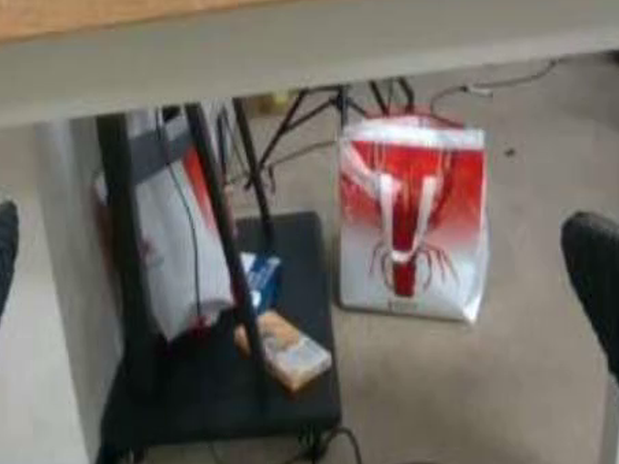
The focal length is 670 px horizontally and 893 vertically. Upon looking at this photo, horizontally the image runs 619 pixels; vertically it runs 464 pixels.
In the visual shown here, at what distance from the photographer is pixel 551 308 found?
1.425m

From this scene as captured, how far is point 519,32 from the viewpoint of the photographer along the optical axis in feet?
0.878

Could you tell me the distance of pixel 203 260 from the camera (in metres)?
1.258

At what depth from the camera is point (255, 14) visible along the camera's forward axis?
0.248 m

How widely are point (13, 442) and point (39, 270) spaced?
249mm

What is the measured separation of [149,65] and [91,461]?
0.903m

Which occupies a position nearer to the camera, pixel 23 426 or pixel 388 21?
pixel 388 21

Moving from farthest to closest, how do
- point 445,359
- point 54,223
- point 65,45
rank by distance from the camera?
point 445,359, point 54,223, point 65,45

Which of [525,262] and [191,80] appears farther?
[525,262]

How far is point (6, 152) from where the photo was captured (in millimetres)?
876

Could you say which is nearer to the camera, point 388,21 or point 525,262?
point 388,21

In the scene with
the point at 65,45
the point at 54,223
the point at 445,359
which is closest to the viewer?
the point at 65,45

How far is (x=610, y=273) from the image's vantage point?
0.405 ft

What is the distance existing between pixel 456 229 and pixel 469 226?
24 millimetres

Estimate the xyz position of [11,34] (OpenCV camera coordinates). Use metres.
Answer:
(-0.112, -0.055, 0.237)

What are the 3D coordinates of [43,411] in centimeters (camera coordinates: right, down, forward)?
(-41.1, 20.8, 99.6)

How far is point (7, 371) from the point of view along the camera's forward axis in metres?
0.969

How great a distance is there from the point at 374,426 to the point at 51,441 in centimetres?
55.3

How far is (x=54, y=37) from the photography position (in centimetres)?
24.0

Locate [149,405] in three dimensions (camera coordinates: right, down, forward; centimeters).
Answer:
(-27.9, 22.7, 114.6)

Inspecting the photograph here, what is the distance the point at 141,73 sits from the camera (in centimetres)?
26.3

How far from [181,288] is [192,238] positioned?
0.239ft

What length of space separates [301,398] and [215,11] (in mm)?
941
